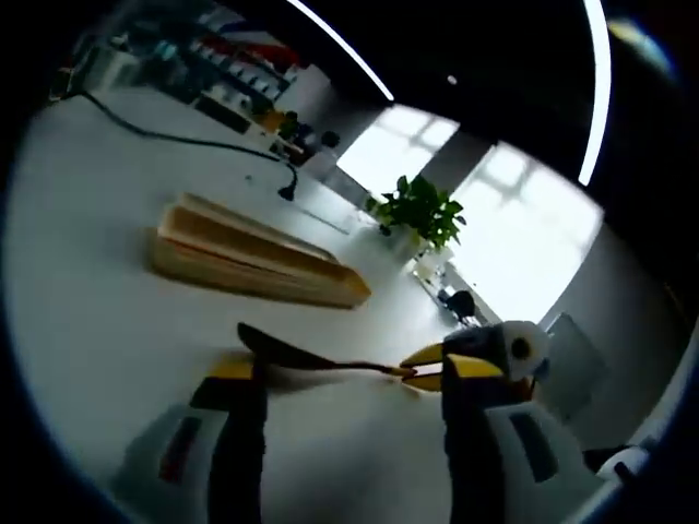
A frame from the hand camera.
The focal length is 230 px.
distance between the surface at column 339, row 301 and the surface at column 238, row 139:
28.3 inches.
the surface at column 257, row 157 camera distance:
23.1 inches.
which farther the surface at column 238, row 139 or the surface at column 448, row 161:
The surface at column 448, row 161.
